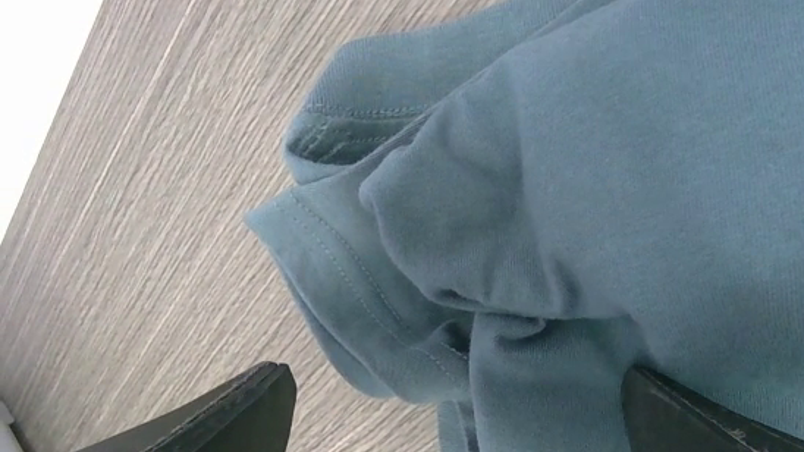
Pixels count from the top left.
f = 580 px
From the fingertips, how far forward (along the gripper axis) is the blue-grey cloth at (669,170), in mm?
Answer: 17 millimeters.
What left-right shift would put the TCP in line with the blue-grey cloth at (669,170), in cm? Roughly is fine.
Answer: Right by 5 centimeters.
